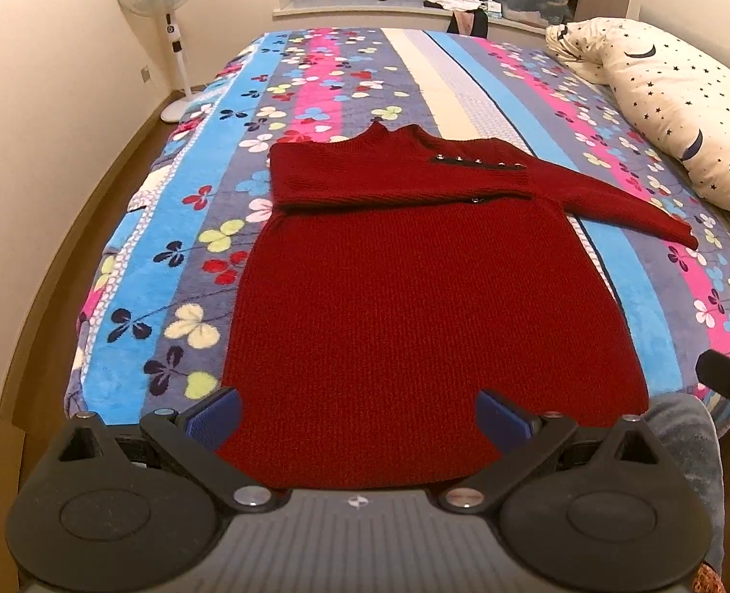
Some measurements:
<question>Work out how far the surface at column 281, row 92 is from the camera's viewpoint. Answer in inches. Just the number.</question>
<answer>32.4</answer>
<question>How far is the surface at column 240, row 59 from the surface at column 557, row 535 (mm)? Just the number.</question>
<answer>1421</answer>
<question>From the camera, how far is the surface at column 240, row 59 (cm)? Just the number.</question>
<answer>103.9</answer>
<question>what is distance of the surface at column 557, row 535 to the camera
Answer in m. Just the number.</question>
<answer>0.045</answer>
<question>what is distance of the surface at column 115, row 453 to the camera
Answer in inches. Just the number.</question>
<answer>2.5</answer>
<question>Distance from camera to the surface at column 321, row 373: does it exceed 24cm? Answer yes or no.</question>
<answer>Yes</answer>
